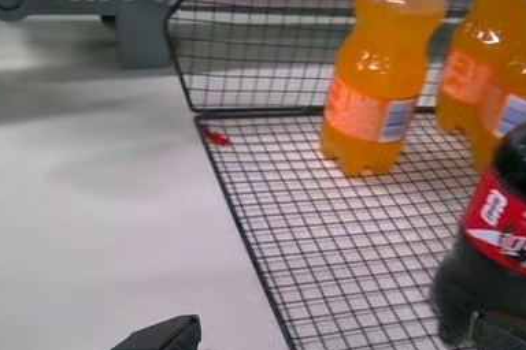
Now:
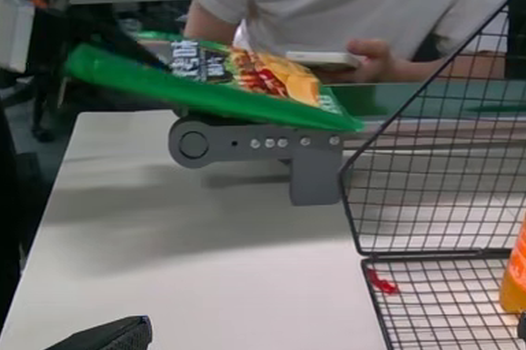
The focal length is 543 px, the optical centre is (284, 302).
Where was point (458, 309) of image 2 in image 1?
[284, 157]
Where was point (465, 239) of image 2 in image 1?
[289, 96]
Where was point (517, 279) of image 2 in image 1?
[332, 122]
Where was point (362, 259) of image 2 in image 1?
[195, 115]
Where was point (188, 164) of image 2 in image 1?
[2, 17]
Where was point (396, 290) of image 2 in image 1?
[229, 143]
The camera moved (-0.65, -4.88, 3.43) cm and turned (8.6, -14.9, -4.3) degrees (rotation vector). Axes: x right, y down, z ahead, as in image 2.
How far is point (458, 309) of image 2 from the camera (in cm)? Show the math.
Match in image 1: (284, 157)
Lens distortion: small
Without the rotation = (284, 157) rotated by (-8.6, 14.9, 4.3) degrees = (435, 244)
Disparity in y = 244 - 309 = -65 px
Pixels from centre = 244 - 302 = -58 px
Depth = (focal length * move down - pixels from centre * move ahead) / disparity = (543 * (-4.88) - (-58) * 3.43) / (-65) = (-2649.84 - (-198.94)) / (-65) = -2450.9 / (-65) = 37.7 cm
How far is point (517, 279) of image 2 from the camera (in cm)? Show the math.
Match in image 1: (332, 122)
Lens distortion: small
Without the rotation = (332, 122) rotated by (-8.6, 14.9, 4.3) degrees = (487, 211)
Disparity in y = 211 - 279 = -68 px
Pixels from centre = 211 - 302 = -91 px
Depth = (focal length * move down - pixels from centre * move ahead) / disparity = (543 * (-4.88) - (-91) * 3.43) / (-68) = (-2649.84 - (-312.13)) / (-68) = -2337.71 / (-68) = 34.4 cm
